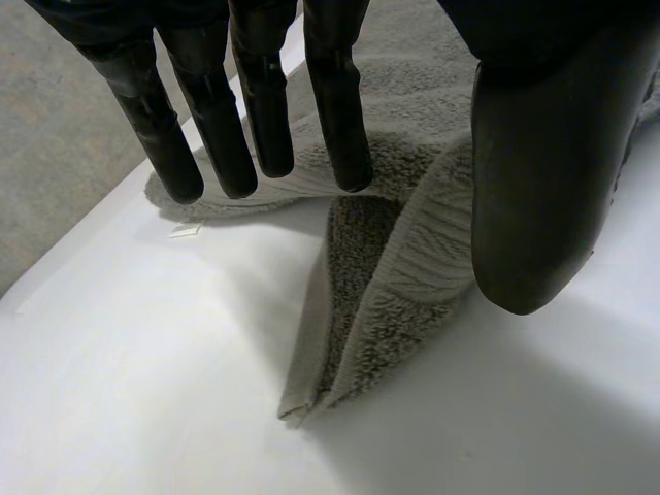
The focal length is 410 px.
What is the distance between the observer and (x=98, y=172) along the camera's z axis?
621mm

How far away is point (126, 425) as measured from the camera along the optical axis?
211mm

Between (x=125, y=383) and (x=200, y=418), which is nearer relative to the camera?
(x=200, y=418)

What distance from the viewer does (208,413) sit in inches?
7.27

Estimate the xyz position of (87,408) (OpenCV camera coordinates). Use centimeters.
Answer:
(-14.7, 9.5, 24.2)

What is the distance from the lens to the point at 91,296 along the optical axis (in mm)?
363

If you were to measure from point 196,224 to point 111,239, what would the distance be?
168mm

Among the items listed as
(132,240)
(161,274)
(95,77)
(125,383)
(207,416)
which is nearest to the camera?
(207,416)

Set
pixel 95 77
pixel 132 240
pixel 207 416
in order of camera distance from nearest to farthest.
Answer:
pixel 207 416 < pixel 132 240 < pixel 95 77

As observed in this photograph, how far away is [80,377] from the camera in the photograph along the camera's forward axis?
0.272 meters

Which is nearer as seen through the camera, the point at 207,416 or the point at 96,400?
the point at 207,416

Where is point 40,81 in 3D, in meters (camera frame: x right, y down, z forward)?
(-0.400, -0.233, 0.553)

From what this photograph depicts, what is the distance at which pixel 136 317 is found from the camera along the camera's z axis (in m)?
0.285

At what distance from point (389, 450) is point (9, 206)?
26.26 inches

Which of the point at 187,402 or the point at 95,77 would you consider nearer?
the point at 187,402

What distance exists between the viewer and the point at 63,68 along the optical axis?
1.840ft

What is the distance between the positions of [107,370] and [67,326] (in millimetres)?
127

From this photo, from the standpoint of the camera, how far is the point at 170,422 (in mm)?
194

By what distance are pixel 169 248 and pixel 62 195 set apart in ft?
1.287

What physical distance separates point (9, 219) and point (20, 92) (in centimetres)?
17.8

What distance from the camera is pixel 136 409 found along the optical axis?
0.703ft

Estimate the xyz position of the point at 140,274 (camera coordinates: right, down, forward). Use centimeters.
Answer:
(-15.5, 2.0, 33.0)

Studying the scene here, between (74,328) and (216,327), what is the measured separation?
0.188 m
